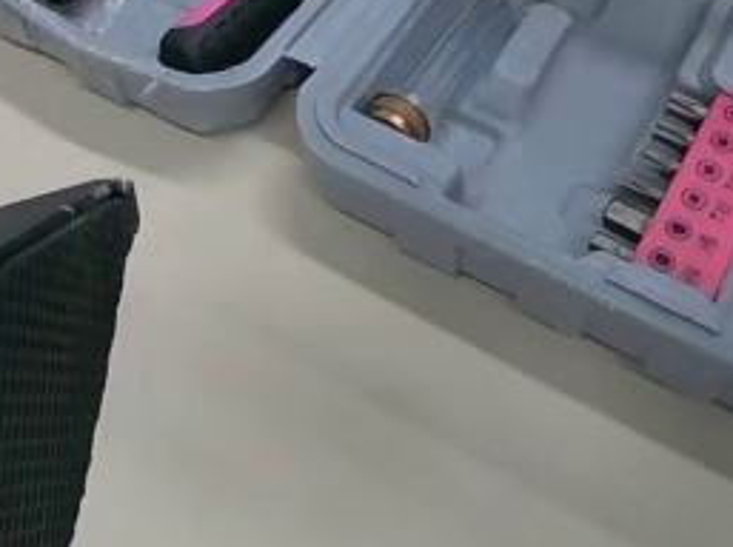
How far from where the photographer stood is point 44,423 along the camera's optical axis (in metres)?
0.084

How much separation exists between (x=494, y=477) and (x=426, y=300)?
3.5 cm

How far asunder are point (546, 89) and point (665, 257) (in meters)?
0.047

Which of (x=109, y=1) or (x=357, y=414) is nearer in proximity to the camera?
(x=357, y=414)

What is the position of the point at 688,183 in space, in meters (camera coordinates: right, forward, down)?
(0.060, 0.208, -0.017)

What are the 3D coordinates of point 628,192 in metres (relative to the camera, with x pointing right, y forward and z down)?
(0.049, 0.211, -0.016)

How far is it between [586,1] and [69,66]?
11.0 centimetres

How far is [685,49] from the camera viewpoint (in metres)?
0.234

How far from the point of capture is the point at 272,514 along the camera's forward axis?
0.191m

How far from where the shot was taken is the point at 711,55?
0.225m

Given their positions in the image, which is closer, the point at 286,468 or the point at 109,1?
the point at 286,468

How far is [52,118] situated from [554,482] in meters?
0.121

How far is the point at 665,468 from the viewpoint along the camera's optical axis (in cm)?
19.6

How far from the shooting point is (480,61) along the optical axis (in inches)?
8.93

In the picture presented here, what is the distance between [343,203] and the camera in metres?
0.214

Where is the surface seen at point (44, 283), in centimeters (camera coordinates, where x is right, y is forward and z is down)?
(-2.3, 8.3, 0.0)

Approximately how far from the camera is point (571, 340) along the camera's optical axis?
20.8 cm

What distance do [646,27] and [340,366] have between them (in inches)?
3.92

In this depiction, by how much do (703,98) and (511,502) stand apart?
0.089m

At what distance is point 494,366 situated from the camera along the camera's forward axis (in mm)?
205
